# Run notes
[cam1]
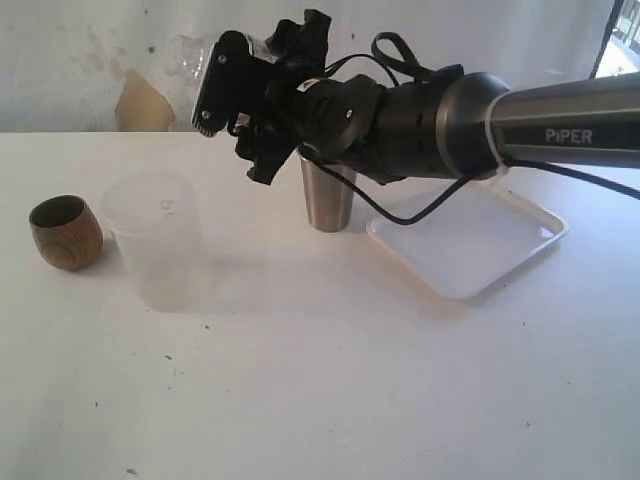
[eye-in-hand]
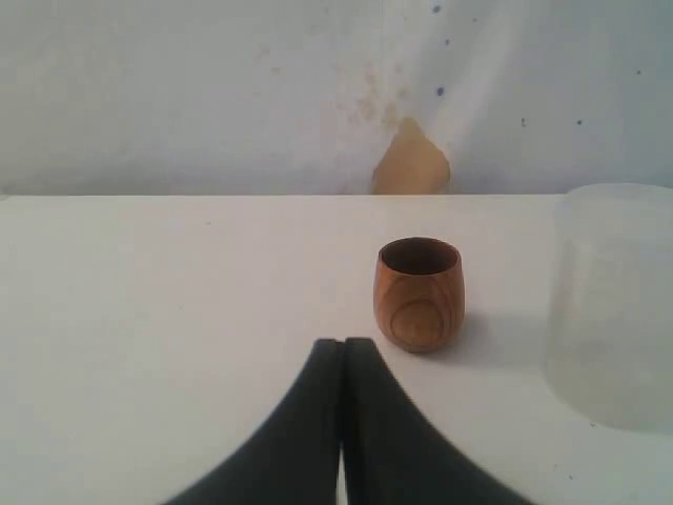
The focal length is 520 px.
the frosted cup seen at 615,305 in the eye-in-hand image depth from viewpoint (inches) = 12.5
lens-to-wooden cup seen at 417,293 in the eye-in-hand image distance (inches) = 15.6
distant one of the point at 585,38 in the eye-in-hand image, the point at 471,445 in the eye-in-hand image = point at 585,38 in the eye-in-hand image
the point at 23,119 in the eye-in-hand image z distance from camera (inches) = 31.3
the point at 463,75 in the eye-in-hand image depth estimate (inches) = 27.7
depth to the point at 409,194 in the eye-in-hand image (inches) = 30.8
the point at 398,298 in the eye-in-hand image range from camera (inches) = 15.9
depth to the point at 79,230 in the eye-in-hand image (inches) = 27.2
